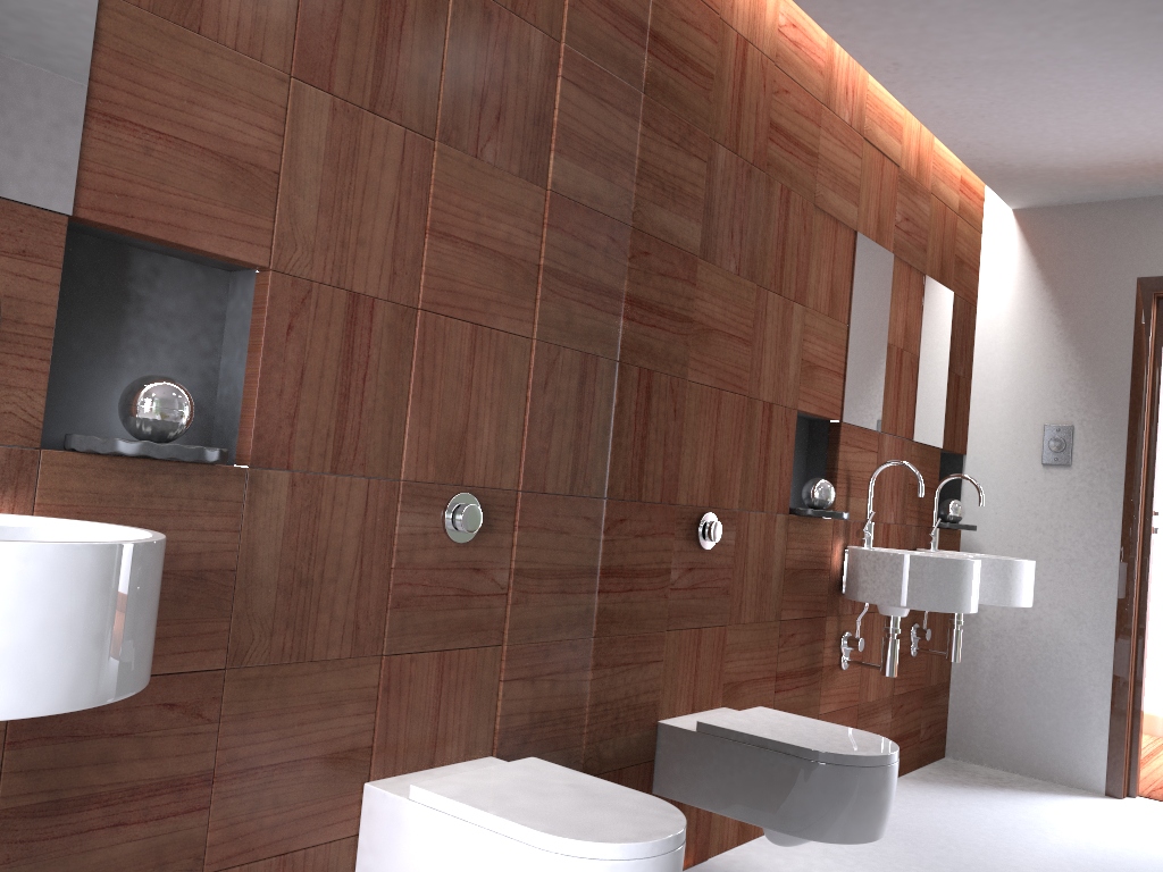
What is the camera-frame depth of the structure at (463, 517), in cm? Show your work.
Opposite edges: (463, 492), (463, 542)
Actual size across the view ≈ 9.7 cm
Size in the image = 542 - 492 = 50 px
Focal length ≈ 1010 px
Depth = focal length × actual size / size in the image = 1010 × 9.7 / 50 = 195.9 cm
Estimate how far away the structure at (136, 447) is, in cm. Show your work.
Opposite edges: (64, 442), (228, 456)
Actual size across the view ≈ 24.0 cm
Size in the image = √((228 - 64)² + (456 - 442)²) = 165 px
Depth = focal length × actual size / size in the image = 1010 × 24.0 / 165 = 146.9 cm
